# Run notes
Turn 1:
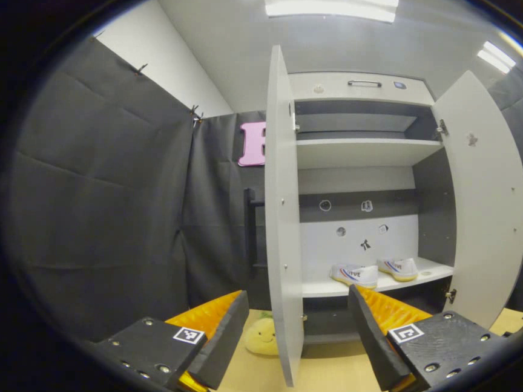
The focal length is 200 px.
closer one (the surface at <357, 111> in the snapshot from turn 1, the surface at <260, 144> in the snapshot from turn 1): The surface at <357, 111> in the snapshot from turn 1.
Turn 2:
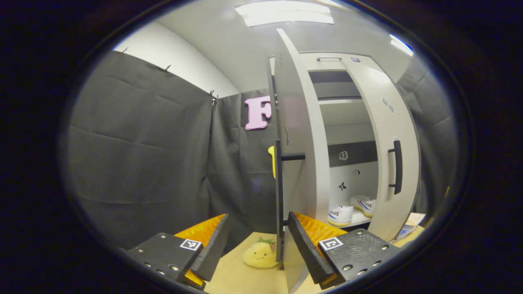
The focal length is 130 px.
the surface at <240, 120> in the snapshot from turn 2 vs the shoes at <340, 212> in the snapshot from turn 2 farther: The surface at <240, 120> in the snapshot from turn 2.
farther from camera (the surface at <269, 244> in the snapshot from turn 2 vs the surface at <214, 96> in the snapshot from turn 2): The surface at <214, 96> in the snapshot from turn 2.
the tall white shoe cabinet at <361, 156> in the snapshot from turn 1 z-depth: 60 cm.
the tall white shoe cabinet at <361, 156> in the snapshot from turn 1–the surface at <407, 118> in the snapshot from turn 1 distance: 28 cm.
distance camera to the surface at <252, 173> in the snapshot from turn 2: 101 cm.
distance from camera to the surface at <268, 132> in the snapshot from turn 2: 107 cm.
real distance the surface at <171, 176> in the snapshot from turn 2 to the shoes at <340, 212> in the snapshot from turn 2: 99 cm.
